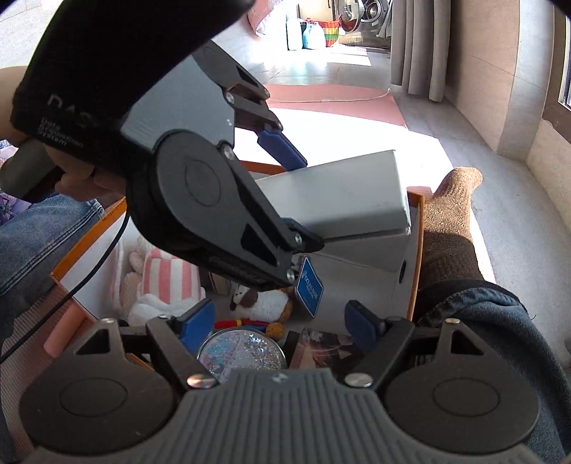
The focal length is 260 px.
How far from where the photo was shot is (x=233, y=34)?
1038mm

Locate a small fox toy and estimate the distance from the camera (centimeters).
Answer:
(259, 302), 21.6 centimeters

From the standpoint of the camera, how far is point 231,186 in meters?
0.106

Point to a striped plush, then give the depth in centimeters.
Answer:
(168, 278), 20.1 centimeters

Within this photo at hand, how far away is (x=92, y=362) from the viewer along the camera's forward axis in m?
0.053

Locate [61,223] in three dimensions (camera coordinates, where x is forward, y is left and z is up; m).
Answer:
(0.330, 0.361, 0.027)

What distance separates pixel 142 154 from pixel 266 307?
0.168 metres

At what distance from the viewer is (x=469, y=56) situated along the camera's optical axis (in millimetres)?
534

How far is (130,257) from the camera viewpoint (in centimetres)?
25.9

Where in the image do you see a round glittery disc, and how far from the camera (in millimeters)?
(243,353), 185 millimeters

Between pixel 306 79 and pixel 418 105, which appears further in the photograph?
pixel 306 79

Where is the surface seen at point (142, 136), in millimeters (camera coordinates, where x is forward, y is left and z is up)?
(68, 41, 31)

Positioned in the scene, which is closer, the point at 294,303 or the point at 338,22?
the point at 294,303

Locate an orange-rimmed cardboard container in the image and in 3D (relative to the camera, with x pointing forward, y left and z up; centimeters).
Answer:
[417, 250], at (17.0, -9.6, -0.7)

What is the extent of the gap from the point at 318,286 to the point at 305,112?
1.839 ft

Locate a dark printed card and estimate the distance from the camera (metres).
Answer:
[328, 347], 0.183 metres

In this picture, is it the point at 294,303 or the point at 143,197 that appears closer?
the point at 143,197

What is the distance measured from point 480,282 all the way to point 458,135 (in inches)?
23.24

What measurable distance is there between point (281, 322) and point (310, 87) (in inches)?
32.49

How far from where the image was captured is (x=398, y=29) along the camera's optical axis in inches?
26.16

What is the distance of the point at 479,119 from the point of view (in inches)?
22.10

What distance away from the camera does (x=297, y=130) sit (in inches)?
22.99
